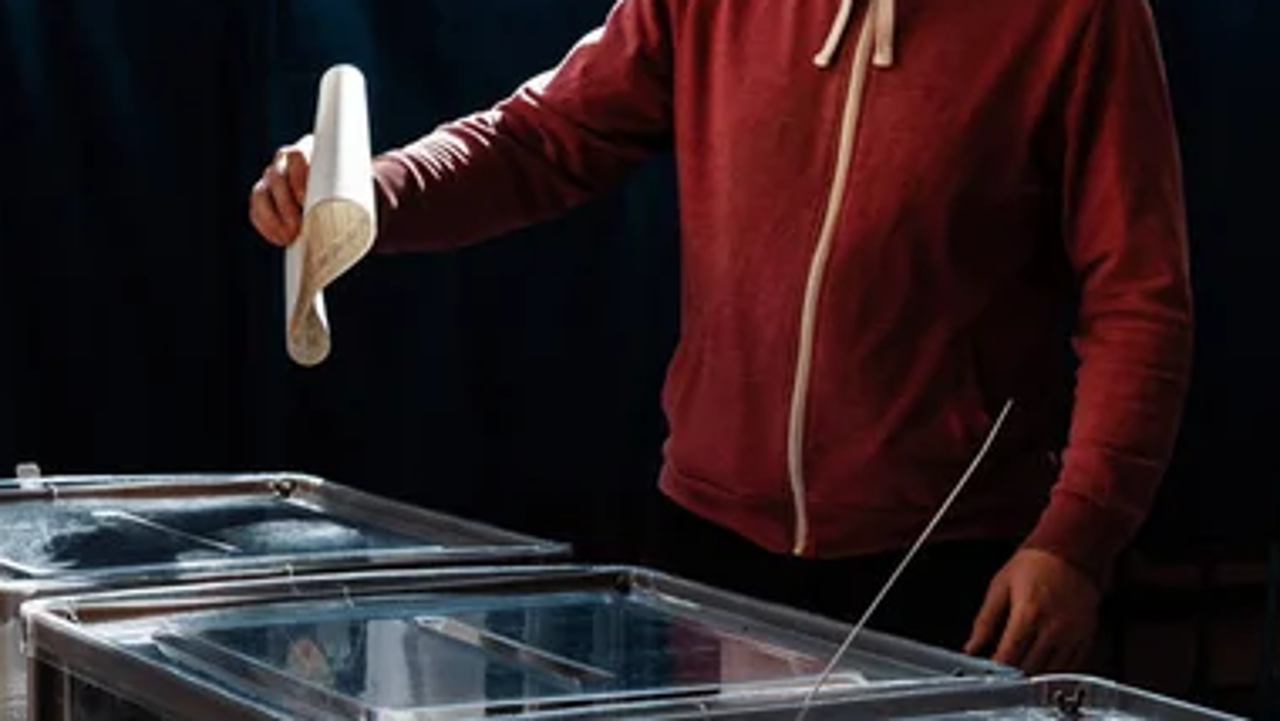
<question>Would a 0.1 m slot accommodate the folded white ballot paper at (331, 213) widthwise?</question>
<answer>yep</answer>
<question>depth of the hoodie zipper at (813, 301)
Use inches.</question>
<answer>163.3 in</answer>
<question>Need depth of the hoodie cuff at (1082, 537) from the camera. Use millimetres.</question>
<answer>3946 mm</answer>
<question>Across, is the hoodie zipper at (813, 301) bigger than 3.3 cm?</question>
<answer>nope</answer>
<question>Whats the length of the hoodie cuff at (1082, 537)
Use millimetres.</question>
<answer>87 mm</answer>
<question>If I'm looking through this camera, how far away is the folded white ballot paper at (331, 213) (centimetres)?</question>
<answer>375.1 cm</answer>
